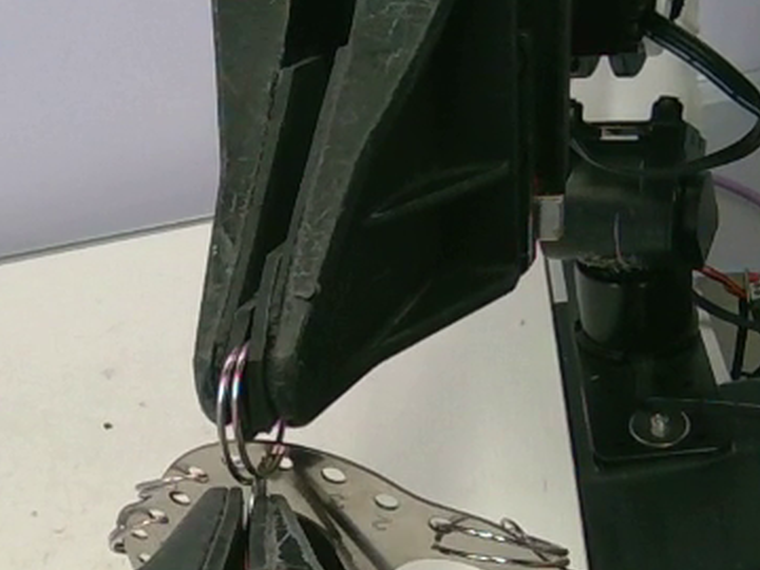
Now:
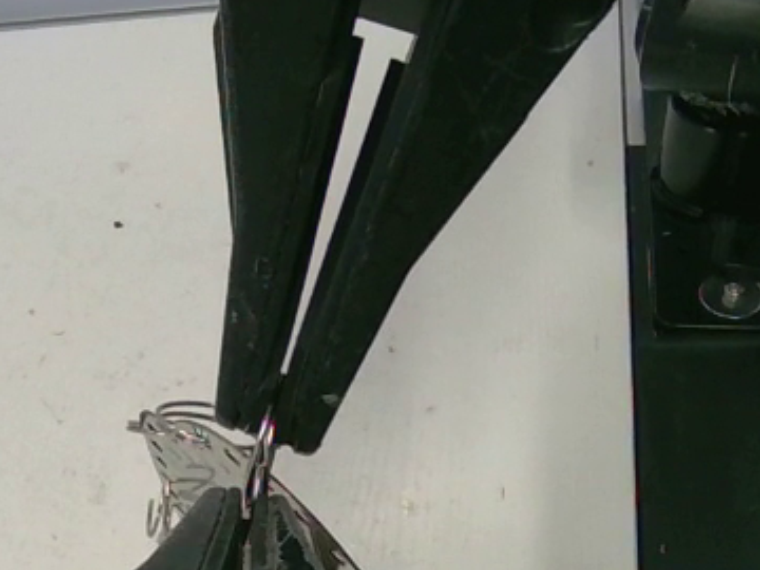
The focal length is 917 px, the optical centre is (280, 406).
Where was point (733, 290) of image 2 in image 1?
[659, 421]
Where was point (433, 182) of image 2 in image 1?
moved
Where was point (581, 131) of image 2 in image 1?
[512, 296]
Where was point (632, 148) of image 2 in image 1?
[558, 305]
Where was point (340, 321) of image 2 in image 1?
moved
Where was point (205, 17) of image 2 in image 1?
[174, 234]
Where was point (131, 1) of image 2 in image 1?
[109, 226]
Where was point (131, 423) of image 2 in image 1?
out of view
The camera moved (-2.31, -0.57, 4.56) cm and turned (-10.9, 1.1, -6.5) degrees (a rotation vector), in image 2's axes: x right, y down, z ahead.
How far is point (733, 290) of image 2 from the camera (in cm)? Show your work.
Same point in image 1: (659, 421)
Lens distortion: small
Without the rotation = (659, 421) rotated by (10.9, -1.1, 6.5) degrees = (648, 288)
Parallax in x = 648 - 733 = -85 px
Pixels from centre = 648 - 280 = 368 px
Depth = (focal length * move right - pixels from centre * move ahead) / parallax = (917 * (-2.31) - 368 * 4.56) / (-85) = (-2118.27 - 1678.08) / (-85) = -3796.35 / (-85) = 44.7 cm
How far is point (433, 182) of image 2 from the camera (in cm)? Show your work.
Same point in image 1: it moved, so can't triangulate
Depth ≈ 12.2 cm
